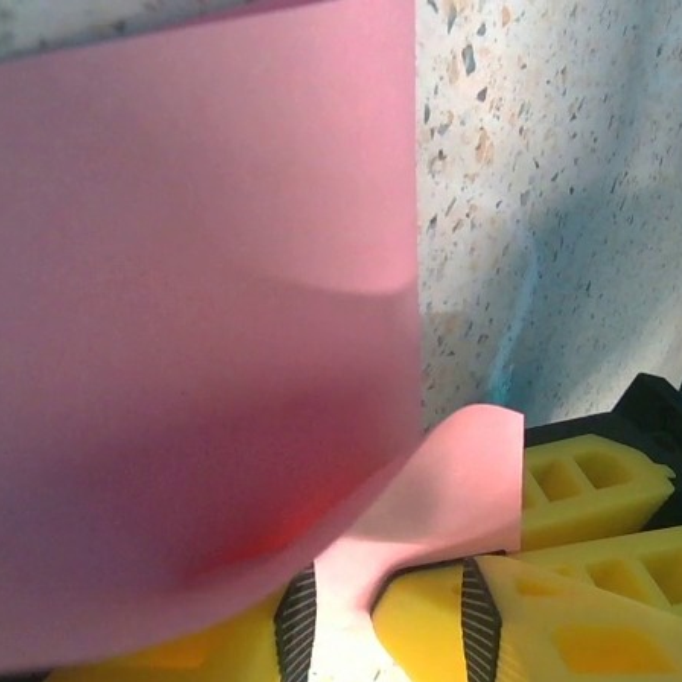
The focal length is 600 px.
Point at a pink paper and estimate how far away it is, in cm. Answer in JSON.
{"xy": [156, 267], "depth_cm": 5.6}
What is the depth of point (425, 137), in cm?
8.9
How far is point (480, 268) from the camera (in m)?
0.120
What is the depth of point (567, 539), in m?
0.116
